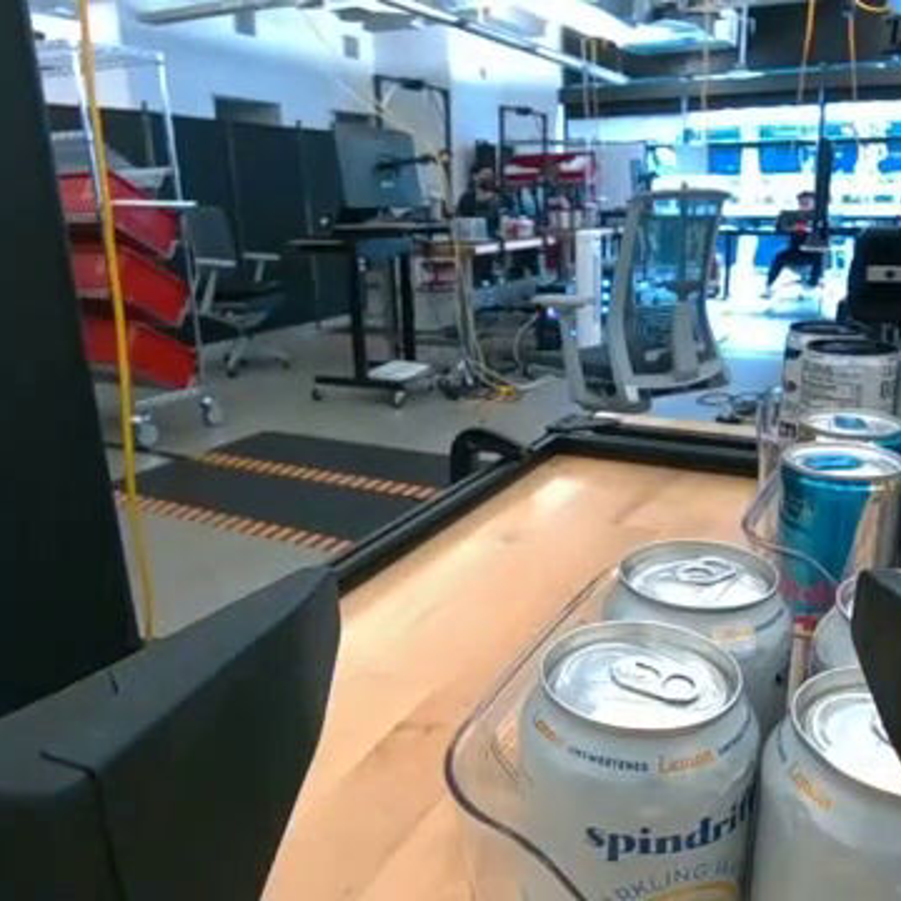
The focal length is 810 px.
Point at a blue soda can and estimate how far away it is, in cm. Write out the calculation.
Pixel: (839, 516)
Edges: (778, 535), (895, 544)
Size in pixels = √((895 - 778)² + (544 - 535)²) = 117 px
Real size ≈ 5.0 cm
Depth = focal length · real size / size in pixels = 810 · 5.0 / 117 = 34.6 cm
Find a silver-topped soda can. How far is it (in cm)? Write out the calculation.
Pixel: (699, 586)
Edges: (633, 553), (789, 662)
Size in pixels = √((789 - 633)² + (662 - 553)²) = 190 px
Real size ≈ 6.3 cm
Depth = focal length · real size / size in pixels = 810 · 6.3 / 190 = 26.9 cm
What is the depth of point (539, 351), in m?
5.201
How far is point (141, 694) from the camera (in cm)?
6.8
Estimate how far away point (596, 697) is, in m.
0.209
